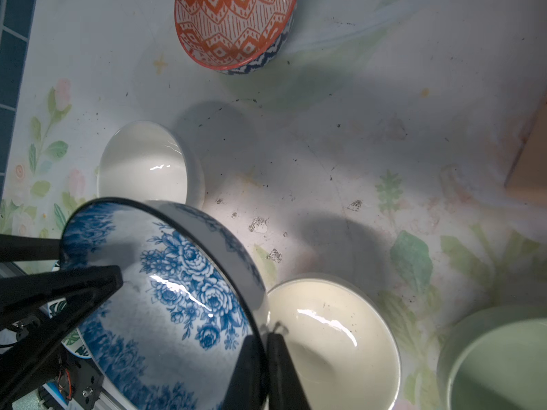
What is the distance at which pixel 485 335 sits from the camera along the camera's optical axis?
15.3 cm

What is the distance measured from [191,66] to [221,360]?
294 mm

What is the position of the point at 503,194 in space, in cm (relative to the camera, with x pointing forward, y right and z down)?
(20.1, 18.4, -0.7)

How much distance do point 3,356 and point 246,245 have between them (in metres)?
0.190

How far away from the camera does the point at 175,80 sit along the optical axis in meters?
0.286

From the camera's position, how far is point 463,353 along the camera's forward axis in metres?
0.155

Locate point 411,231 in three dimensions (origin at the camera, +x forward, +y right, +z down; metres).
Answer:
(0.218, 0.123, 0.022)

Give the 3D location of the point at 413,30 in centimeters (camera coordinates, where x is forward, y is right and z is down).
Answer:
(21.8, 12.3, -14.4)

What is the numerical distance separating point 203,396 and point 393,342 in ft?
0.421

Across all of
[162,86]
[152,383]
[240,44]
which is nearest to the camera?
[152,383]

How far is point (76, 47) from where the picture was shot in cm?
33.6

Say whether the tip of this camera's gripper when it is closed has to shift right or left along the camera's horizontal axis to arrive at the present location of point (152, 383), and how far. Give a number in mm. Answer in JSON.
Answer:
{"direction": "left", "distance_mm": 61}

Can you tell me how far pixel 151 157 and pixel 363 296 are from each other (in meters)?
0.246

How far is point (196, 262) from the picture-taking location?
0.432ft

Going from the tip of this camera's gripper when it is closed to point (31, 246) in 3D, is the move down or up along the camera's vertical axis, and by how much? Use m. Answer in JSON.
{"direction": "up", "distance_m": 0.033}

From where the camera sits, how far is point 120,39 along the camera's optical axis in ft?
1.021

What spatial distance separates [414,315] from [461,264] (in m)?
0.057

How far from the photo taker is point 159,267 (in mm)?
138

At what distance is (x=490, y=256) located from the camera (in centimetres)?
20.3

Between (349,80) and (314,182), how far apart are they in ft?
0.317

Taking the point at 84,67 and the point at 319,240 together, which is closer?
the point at 319,240

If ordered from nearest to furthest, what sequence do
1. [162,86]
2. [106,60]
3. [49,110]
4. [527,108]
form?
[527,108] < [162,86] < [106,60] < [49,110]

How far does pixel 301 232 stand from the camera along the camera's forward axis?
0.244 m

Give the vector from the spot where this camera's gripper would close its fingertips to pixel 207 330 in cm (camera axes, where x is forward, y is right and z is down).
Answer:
(4.0, -3.3, 1.7)

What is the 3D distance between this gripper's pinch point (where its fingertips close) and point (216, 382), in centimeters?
5.4

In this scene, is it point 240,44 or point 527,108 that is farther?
point 240,44

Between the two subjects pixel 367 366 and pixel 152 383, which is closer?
pixel 152 383
